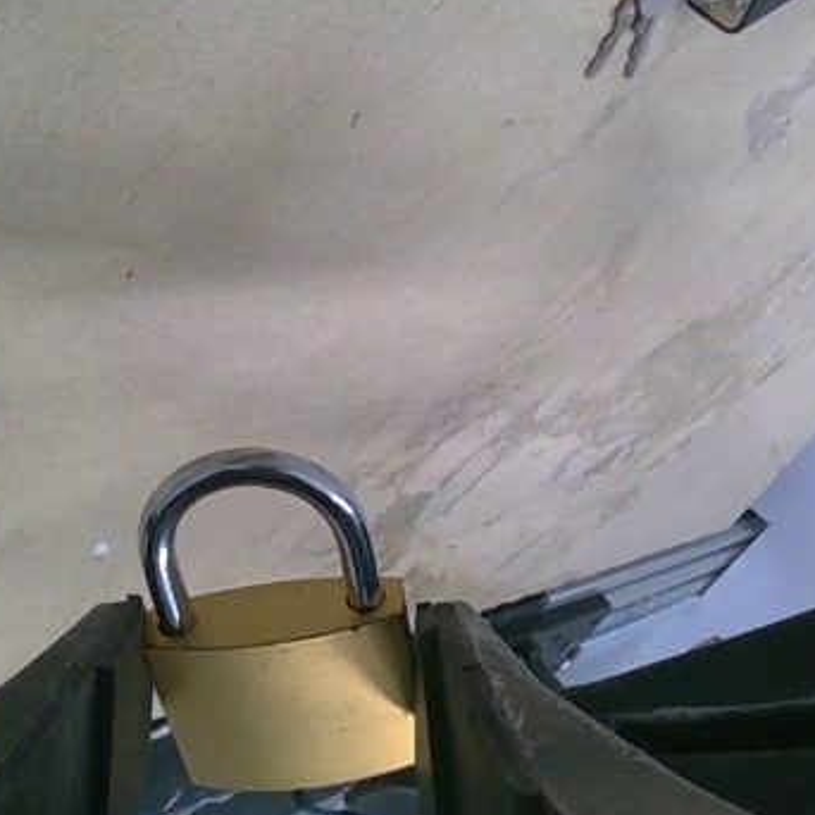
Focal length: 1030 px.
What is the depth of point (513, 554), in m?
0.448
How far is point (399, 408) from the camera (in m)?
0.293
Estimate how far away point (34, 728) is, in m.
0.093
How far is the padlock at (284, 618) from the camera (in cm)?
13.6
